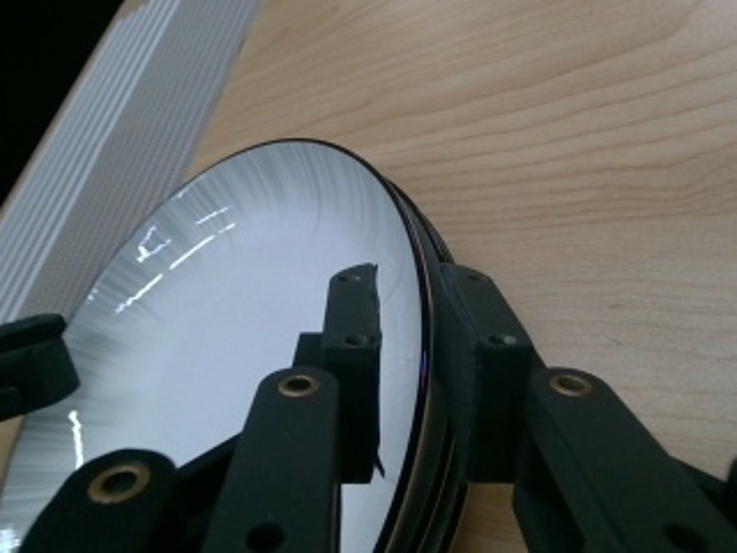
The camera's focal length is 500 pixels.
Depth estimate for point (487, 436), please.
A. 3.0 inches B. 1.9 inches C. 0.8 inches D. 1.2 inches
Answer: A.
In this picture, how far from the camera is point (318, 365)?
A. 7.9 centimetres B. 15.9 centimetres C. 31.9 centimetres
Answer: A.
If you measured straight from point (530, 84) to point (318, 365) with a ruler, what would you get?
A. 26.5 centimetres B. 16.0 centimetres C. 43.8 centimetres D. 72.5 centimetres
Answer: B.
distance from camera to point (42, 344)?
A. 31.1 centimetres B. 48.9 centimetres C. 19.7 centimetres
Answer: C.
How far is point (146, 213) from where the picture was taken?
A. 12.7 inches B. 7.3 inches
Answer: A.
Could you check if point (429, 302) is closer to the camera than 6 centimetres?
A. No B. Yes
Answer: A.
